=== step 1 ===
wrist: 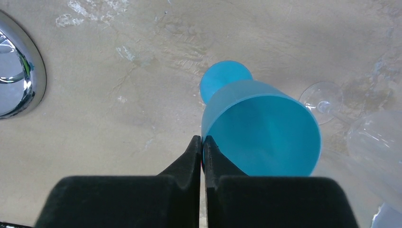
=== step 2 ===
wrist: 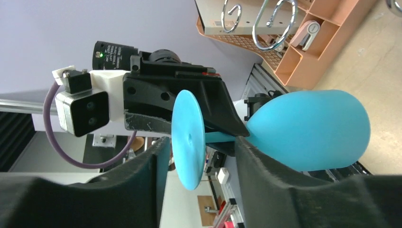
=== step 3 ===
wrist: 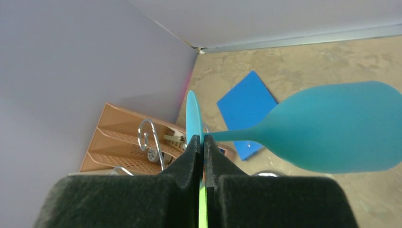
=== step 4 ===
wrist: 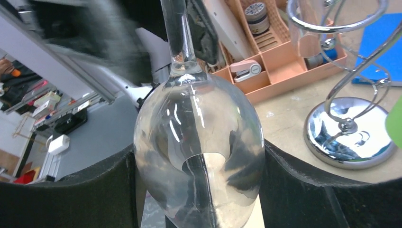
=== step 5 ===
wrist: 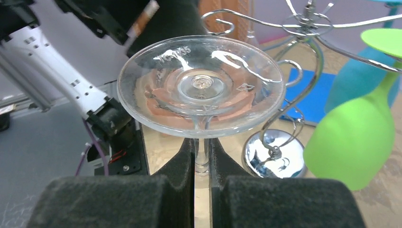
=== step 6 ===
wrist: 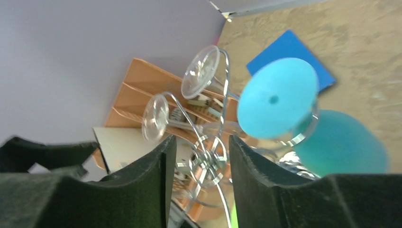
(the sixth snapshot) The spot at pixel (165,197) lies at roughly 10.7 cm from the camera.
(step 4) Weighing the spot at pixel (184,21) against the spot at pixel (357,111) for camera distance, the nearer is the spot at pixel (184,21).
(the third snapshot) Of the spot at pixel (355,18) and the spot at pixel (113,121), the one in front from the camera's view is the spot at pixel (355,18).
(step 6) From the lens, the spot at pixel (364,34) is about 44.4 cm away.
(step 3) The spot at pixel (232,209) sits 3.1 cm from the camera.
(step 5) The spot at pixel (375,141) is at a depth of 21.1 cm.
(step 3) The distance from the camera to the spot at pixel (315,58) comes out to 51.3 cm.
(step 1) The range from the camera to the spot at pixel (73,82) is 27.5 cm.
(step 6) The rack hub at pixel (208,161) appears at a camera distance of 22.3 cm.
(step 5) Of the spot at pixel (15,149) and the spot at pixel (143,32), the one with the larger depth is the spot at pixel (15,149).
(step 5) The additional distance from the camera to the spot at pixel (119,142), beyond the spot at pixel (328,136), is 28.0 cm.
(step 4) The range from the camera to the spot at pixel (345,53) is 43.9 cm.
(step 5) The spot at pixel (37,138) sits 61.0 cm from the camera.
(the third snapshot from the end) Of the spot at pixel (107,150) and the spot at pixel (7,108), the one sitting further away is the spot at pixel (7,108).
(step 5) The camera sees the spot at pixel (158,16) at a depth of 14.8 cm.
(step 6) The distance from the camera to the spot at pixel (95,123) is 62.2 cm.
